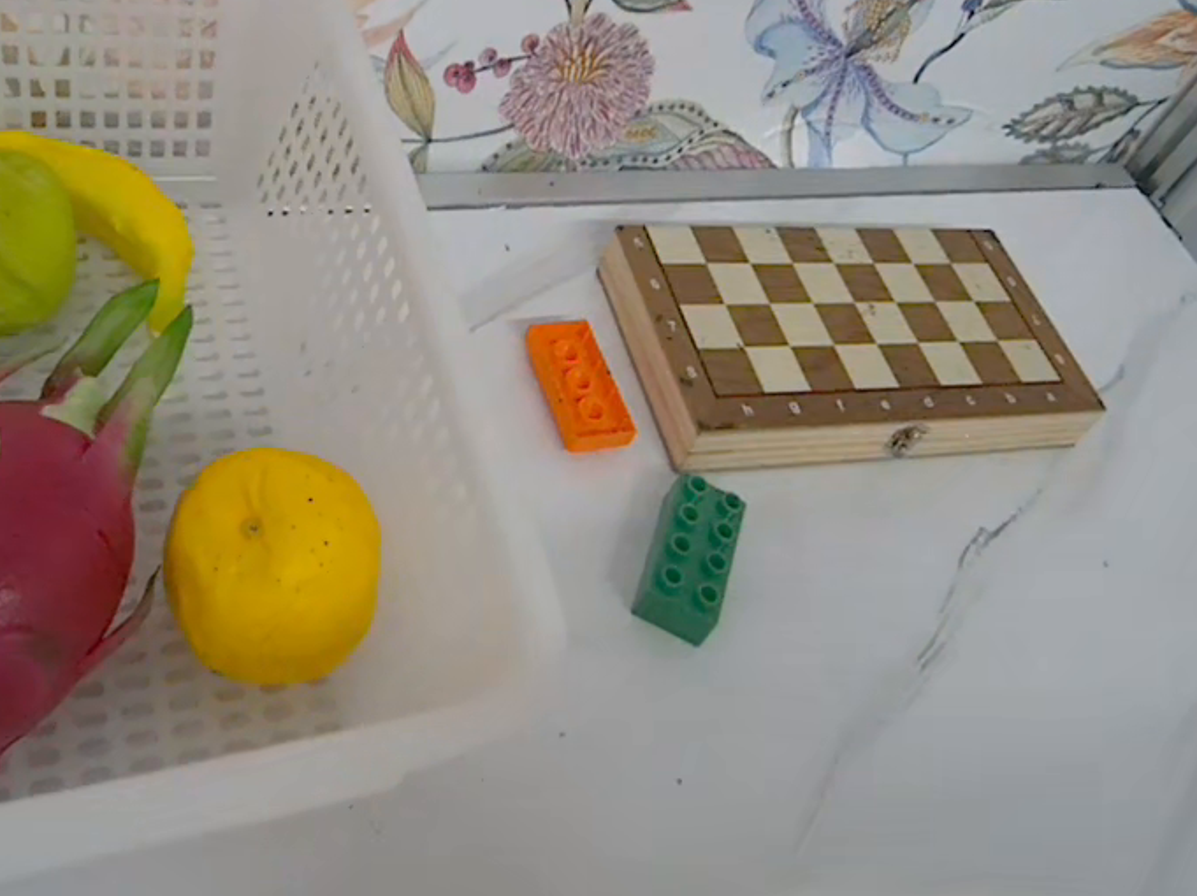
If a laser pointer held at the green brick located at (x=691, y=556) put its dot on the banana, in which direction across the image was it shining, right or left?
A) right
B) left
B
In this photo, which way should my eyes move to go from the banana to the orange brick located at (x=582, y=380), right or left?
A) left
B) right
B
